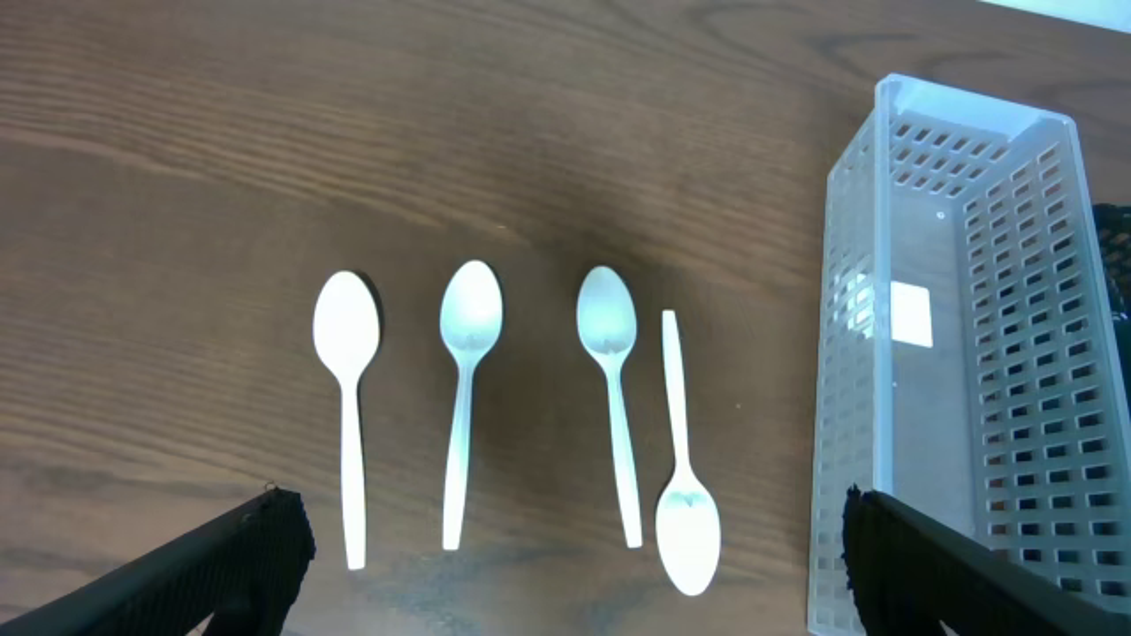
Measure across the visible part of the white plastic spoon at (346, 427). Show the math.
Real size ≈ 16.7 cm
Edges: (346, 272), (346, 566)
Apparent size = 566 - 272 = 294 px
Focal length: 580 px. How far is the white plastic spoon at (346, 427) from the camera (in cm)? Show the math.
Depth = focal length × real size / apparent size = 580 × 16.7 / 294 = 32.9 cm
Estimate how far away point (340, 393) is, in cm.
33.4
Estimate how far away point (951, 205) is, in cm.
43.1
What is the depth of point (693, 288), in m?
0.386
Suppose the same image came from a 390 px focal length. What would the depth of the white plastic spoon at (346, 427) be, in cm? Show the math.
Depth = focal length × real size / apparent size = 390 × 16.7 / 294 = 22.2 cm
